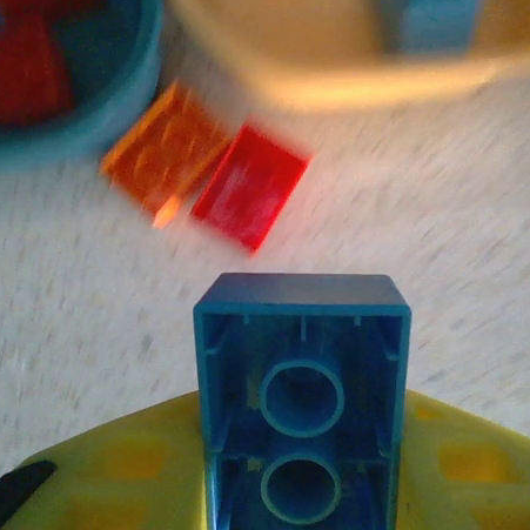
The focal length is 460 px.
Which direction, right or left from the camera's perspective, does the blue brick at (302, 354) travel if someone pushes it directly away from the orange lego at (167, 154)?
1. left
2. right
2
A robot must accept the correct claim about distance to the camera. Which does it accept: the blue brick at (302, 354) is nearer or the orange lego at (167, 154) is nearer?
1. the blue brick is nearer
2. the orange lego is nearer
1
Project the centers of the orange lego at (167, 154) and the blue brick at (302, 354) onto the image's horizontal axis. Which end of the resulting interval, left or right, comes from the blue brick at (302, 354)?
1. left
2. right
2
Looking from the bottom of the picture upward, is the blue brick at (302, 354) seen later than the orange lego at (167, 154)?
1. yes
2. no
2
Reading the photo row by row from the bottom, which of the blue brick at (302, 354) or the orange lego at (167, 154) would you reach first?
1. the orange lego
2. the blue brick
2
